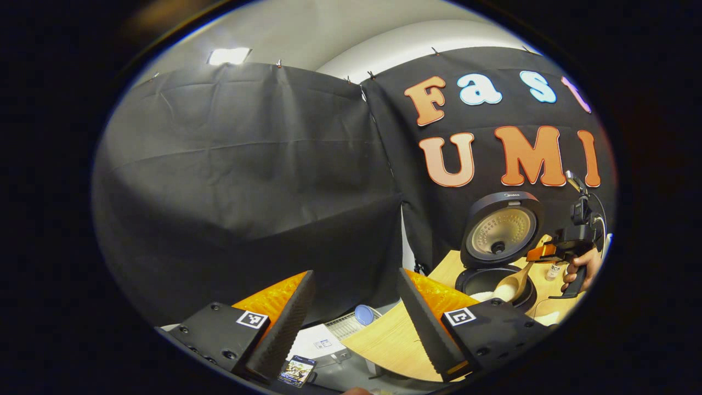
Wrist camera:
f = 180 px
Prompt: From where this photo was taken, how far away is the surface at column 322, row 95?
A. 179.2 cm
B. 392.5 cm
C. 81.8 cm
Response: C

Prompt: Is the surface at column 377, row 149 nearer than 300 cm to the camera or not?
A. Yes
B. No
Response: A

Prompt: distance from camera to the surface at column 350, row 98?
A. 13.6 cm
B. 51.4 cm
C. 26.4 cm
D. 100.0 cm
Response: D

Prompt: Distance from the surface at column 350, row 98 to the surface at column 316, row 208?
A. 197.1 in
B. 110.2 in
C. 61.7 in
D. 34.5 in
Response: D

